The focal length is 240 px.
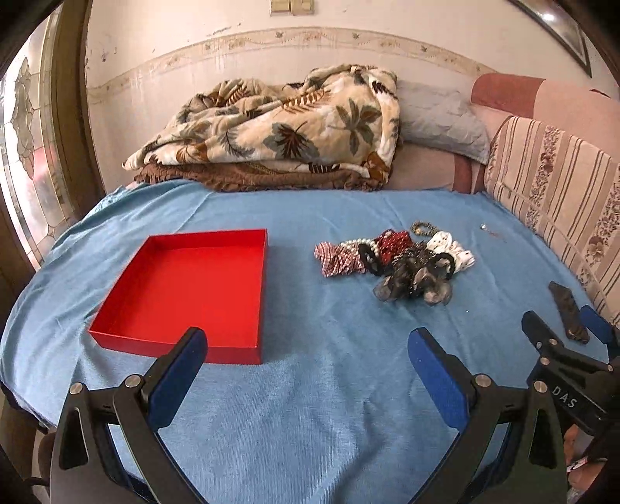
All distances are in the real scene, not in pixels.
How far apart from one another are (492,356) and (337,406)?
214 mm

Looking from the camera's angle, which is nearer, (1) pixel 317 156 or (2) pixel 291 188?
(1) pixel 317 156

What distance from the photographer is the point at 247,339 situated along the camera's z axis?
0.866 ft

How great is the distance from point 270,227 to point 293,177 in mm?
227

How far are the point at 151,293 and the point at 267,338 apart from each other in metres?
0.20

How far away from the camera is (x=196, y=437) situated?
0.16 meters

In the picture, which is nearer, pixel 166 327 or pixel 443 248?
pixel 166 327

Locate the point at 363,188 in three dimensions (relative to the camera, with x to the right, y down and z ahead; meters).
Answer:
(0.160, -0.209, 0.658)

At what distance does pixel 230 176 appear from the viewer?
2.096 ft

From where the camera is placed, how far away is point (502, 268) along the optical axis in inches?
14.29

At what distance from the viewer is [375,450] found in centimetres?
16.0

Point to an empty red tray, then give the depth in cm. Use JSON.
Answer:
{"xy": [186, 295], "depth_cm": 31.4}

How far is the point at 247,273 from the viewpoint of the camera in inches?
14.02

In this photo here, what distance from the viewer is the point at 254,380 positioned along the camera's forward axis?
22.2cm

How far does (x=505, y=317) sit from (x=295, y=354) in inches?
12.78

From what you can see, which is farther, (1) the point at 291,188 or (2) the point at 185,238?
(1) the point at 291,188

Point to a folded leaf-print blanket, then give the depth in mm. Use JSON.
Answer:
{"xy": [279, 136], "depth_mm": 557}

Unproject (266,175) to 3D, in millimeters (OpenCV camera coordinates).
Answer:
(-116, -236, 629)

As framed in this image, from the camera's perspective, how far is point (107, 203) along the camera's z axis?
1.855ft
